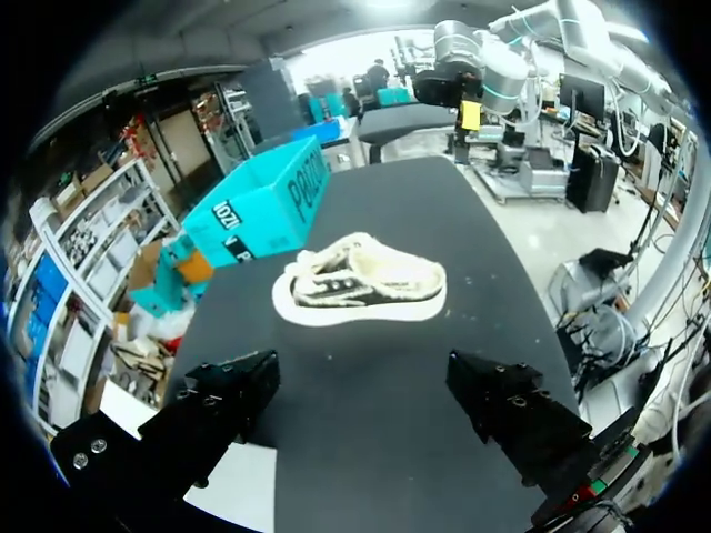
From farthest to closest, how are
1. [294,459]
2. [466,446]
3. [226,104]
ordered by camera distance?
[226,104], [294,459], [466,446]

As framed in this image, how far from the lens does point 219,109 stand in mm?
2444

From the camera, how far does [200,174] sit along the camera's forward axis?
2.770 metres

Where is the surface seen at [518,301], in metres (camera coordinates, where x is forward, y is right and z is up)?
(0.289, 0.228, -0.041)

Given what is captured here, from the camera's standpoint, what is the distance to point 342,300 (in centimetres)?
29.5

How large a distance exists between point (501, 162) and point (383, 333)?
7.615 ft

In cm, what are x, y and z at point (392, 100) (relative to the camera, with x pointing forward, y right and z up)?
(224.1, 36.2, 206.7)

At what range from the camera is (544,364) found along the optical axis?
0.215 m

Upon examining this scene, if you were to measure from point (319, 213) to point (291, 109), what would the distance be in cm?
137.5

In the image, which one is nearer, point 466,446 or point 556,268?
point 466,446

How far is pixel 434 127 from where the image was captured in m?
1.106

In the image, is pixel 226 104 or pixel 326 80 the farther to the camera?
pixel 226 104

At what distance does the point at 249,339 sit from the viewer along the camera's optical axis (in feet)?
1.175

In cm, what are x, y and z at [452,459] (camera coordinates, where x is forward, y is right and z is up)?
(17.9, 9.7, -20.0)

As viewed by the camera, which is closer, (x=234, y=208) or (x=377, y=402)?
(x=377, y=402)

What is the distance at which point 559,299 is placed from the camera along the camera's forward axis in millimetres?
803

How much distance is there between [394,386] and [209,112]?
4.157m

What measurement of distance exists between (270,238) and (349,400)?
14.19 inches

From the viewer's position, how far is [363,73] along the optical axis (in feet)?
10.289

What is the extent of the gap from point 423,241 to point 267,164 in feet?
2.085

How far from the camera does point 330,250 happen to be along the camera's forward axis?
0.331 metres

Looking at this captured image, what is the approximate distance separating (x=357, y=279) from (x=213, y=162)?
400.5 cm

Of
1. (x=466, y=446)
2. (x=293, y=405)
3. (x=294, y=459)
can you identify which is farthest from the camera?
(x=293, y=405)
